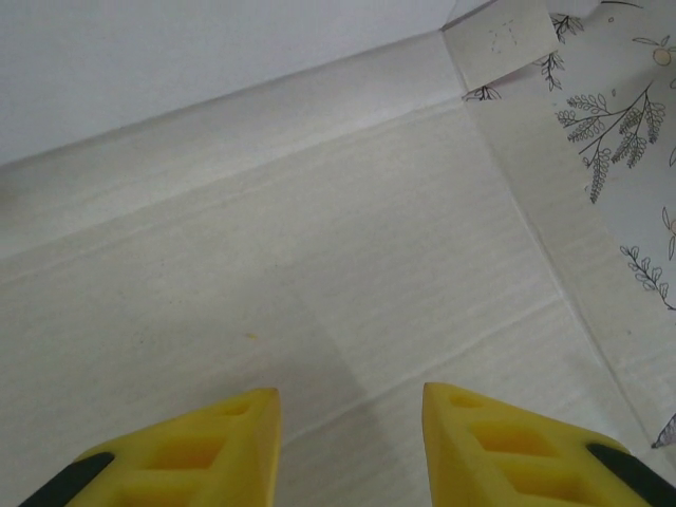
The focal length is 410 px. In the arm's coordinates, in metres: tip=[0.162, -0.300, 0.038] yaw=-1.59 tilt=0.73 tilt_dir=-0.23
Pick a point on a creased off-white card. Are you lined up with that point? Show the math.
Creased off-white card: at (510, 34)
Where the gripper would land if lowered vertically: (333, 396)
Gap right in the image ≈ 0.068 m
Gap up in the image ≈ 0.127 m
Image right, in the arm's axes = (cos(yaw), sin(yaw)) = (cos(-1.59), sin(-1.59)) = (-0.019, -1.000)
Image up, in the arm's axes = (-sin(yaw), cos(yaw)) = (1.000, -0.019)
Move = gap right × image right + gap up × image up = 0.068 × (-0.019, -1.000) + 0.127 × (1.000, -0.019) = (0.126, -0.070) m
Goal = tip + move = (0.162, -0.300) + (0.126, -0.070) = (0.288, -0.370) m
Length of the move = √(0.126² + (-0.070)²) = 0.144 m
Lined up (within 0.02 m)? 0.144 ≥ 0.02, so no
